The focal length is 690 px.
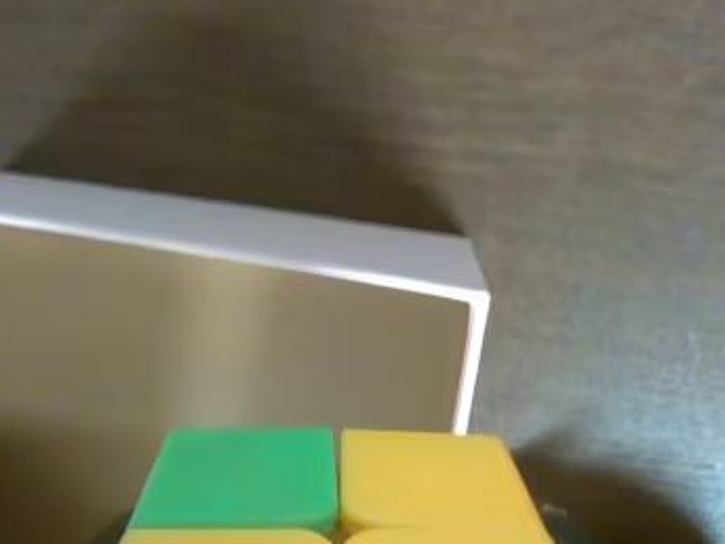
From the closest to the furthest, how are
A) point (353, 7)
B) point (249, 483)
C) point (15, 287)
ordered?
point (249, 483) → point (353, 7) → point (15, 287)

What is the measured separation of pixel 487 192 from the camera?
0.813ft

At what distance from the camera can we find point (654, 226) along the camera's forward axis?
0.24 m

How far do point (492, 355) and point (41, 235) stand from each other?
7.18 inches

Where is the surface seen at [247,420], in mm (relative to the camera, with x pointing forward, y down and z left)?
(271, 60, 46)

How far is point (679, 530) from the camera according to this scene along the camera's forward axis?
0.855ft

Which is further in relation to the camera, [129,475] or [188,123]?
[129,475]

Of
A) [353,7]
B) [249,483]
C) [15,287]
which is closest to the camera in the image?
[249,483]

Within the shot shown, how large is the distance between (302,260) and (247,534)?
0.09 meters

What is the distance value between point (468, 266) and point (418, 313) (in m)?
0.07

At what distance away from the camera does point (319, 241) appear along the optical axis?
191 mm

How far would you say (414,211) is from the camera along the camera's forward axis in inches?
9.90

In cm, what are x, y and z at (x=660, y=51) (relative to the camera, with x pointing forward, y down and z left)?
(23.5, -7.4, -10.0)

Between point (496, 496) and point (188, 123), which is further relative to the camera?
point (188, 123)

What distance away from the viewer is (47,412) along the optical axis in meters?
0.28

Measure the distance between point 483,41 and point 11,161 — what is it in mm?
185

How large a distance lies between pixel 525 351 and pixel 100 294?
167 millimetres

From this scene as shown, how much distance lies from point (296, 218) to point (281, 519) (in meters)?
0.17

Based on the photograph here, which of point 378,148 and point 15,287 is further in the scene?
point 15,287

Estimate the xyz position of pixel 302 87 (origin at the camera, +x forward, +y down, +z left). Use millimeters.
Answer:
(248, -66, 22)

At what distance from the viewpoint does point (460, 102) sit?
0.24m

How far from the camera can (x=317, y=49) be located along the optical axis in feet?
0.81

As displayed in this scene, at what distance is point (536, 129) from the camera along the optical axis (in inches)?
9.55
